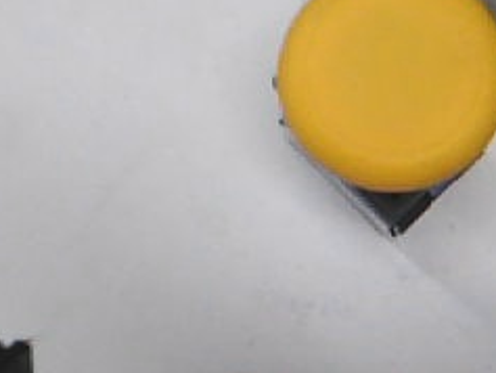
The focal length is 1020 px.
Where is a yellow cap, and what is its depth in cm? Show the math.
Location: (392, 63)
Opposite edges: (291, 26), (495, 128)
Size in pixels = √((495 − 291)² + (128 − 26)²) = 228 px
Real size ≈ 3.7 cm
Depth = focal length × real size ÷ size in pixels = 1020 × 3.7 ÷ 228 = 16.6 cm
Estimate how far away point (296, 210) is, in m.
0.24
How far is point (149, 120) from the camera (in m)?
0.24
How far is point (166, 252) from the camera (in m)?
0.23
